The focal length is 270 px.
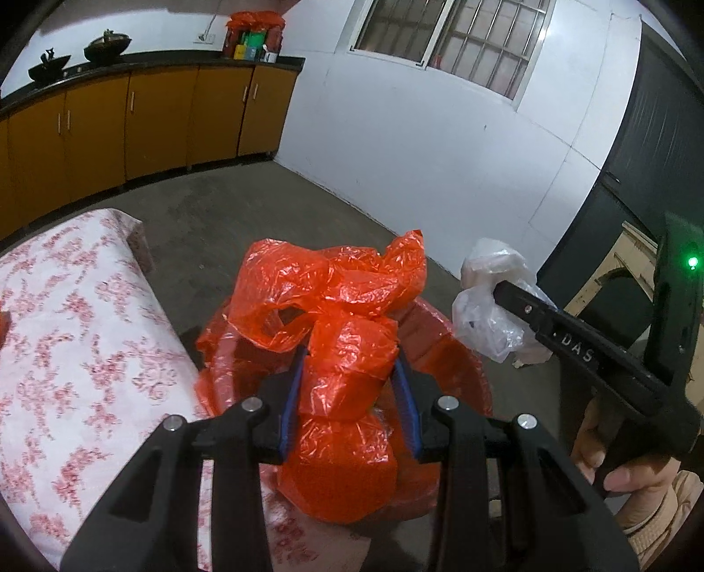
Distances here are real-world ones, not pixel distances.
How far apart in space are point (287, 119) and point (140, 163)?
3.558 ft

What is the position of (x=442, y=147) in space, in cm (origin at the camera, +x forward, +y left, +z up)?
(116.8, -46.0, 70.4)

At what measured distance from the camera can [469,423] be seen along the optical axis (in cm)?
6.4

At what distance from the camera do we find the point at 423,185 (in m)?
1.318

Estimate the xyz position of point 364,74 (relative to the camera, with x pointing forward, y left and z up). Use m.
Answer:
(1.211, -0.084, 1.243)

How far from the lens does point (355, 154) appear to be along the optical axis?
4.876ft

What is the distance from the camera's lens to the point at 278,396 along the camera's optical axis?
0.080 meters

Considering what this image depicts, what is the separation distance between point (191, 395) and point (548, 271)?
142.2cm

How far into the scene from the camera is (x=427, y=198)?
133.5 cm

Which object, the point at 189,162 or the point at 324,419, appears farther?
the point at 189,162

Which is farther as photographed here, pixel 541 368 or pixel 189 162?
pixel 189 162

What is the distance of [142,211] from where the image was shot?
103.3cm

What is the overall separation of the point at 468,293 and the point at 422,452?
0.142 m

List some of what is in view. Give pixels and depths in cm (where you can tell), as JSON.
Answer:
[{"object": "red-lined trash bin", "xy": [453, 348]}, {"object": "knotted red plastic bag", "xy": [348, 352], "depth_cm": 10.2}]

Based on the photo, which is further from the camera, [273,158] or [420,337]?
[273,158]

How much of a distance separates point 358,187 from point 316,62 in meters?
0.973

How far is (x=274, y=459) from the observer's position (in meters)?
0.060

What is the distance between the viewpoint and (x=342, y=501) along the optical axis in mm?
82
